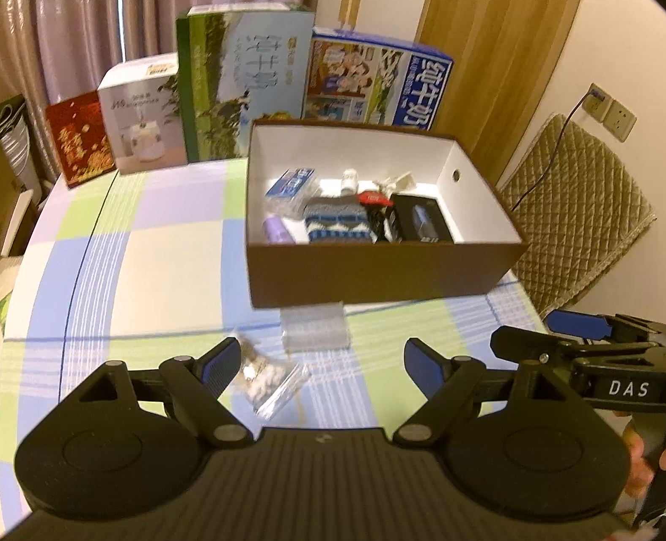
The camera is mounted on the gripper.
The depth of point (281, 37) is 14.3 inches.
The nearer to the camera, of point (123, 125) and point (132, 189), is point (123, 125).
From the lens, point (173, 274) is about 14.6 inches away.
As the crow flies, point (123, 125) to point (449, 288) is 21.8 inches.
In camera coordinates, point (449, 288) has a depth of 15.6 inches.
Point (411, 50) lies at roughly 17.9 inches from the camera.
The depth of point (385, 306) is 15.7 inches.
